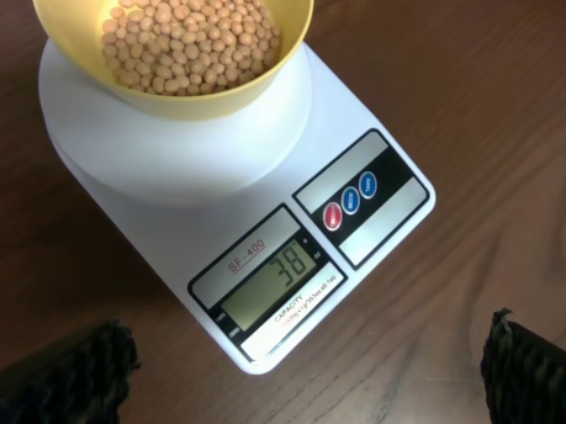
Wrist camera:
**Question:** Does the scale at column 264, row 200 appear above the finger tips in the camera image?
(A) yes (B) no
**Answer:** (A)

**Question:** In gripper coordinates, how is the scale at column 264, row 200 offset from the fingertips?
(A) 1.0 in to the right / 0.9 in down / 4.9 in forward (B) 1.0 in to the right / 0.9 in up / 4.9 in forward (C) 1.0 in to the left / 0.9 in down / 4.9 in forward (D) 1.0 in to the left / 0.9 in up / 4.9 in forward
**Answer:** (C)

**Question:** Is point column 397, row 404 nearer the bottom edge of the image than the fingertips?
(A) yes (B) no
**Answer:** (A)

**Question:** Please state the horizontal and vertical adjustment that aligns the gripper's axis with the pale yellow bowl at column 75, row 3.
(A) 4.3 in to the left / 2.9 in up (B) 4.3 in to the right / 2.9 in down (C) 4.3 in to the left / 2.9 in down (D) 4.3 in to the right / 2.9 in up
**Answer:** (A)

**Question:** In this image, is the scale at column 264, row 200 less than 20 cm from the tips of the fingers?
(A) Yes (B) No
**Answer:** (A)

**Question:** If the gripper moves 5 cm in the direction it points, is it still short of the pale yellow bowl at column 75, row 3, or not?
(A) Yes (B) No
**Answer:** (A)

